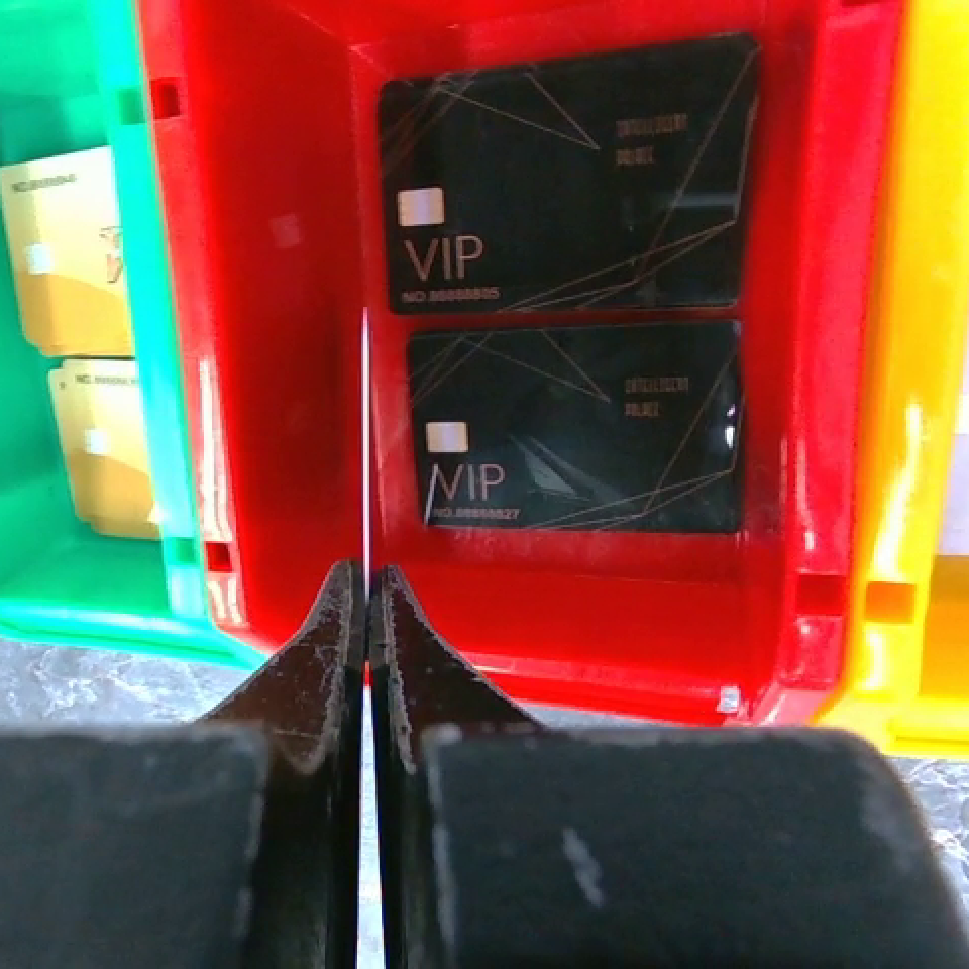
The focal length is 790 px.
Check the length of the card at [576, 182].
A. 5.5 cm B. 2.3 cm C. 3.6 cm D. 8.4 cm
D.
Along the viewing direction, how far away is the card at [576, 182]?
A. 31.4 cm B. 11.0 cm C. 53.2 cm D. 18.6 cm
D.
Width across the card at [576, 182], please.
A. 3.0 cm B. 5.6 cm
B.
